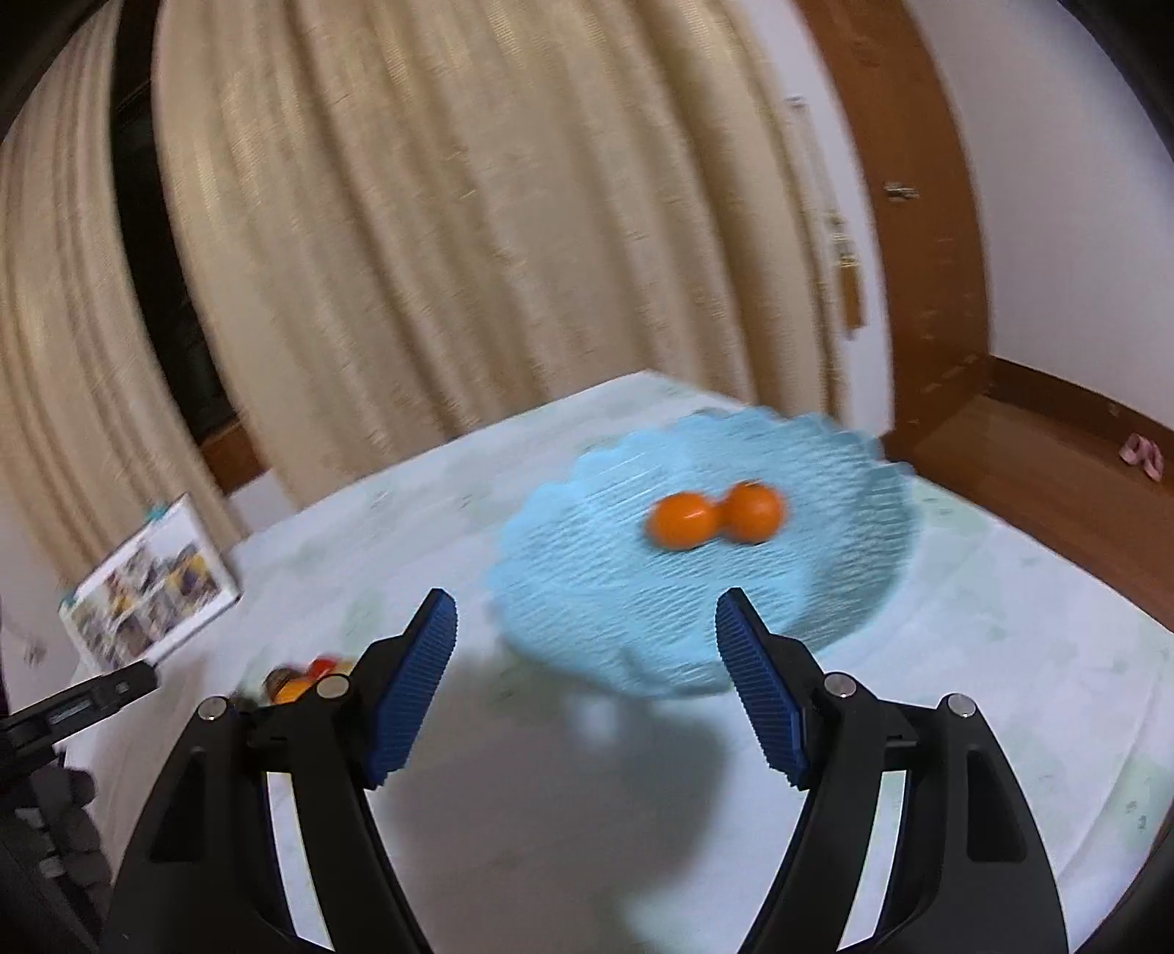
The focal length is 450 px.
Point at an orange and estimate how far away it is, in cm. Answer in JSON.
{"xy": [682, 521], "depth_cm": 25.6}
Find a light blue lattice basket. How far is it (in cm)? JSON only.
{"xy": [617, 610], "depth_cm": 24.1}
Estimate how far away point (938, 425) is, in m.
1.39
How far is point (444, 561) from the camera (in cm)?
34.9
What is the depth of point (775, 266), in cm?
74.6
